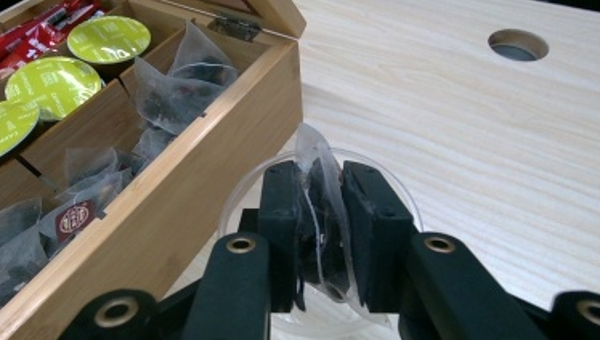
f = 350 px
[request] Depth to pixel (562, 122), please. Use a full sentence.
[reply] Pixel (562, 122) sits 26.7cm from the camera.
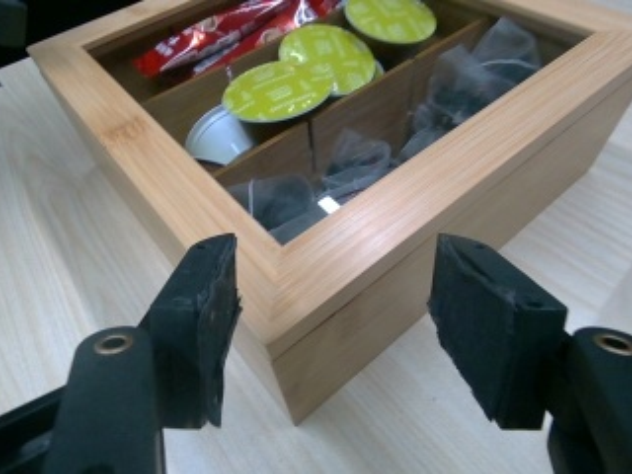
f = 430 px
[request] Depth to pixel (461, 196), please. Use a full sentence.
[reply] Pixel (461, 196) sits 14.6cm from the camera.
